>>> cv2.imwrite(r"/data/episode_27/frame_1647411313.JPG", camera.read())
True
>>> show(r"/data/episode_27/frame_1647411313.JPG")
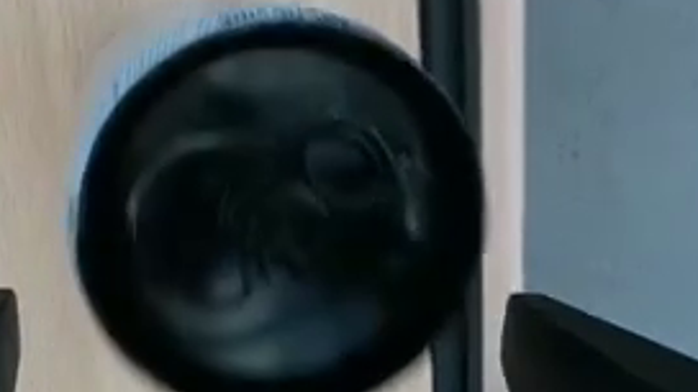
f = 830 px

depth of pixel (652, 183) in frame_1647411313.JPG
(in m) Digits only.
1.206
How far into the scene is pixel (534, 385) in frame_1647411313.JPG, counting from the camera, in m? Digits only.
0.104
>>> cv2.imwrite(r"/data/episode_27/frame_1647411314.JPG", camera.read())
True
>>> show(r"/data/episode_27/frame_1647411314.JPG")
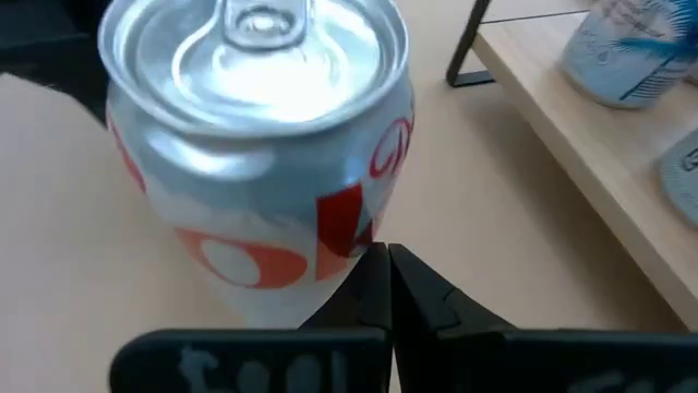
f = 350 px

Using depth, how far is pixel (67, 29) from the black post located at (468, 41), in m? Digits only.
0.207
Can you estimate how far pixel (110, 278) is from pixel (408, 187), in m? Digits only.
0.154
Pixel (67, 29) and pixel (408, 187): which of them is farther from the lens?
pixel (408, 187)
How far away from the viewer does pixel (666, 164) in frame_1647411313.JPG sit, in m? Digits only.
1.204
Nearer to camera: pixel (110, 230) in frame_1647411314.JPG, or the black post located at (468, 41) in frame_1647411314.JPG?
pixel (110, 230) in frame_1647411314.JPG
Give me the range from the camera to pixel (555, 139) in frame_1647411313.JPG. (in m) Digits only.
1.150
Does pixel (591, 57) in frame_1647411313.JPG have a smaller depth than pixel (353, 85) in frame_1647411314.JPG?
no
